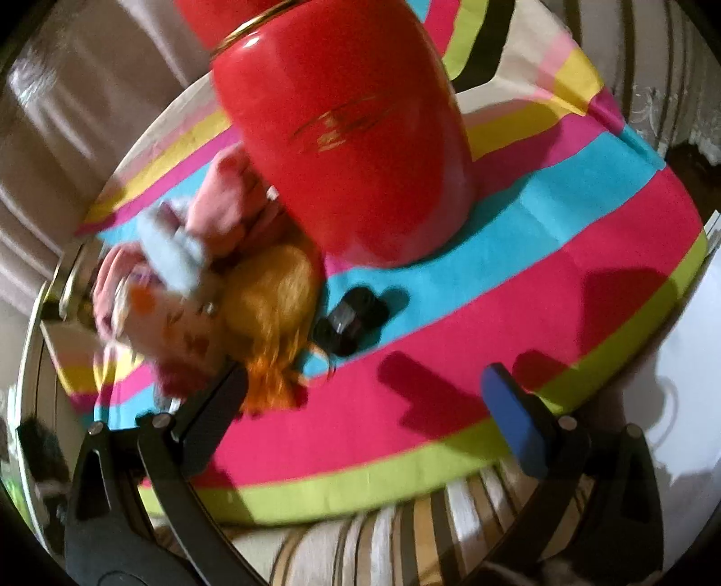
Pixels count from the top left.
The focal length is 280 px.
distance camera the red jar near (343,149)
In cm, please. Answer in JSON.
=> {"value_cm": 11.2}
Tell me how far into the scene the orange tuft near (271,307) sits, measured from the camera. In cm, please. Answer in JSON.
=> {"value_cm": 17.9}
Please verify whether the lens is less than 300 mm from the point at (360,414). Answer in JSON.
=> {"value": true}
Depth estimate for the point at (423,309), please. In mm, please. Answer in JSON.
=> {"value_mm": 169}
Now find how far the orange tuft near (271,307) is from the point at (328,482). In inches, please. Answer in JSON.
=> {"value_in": 4.8}
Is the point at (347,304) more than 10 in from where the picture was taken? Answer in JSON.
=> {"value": false}
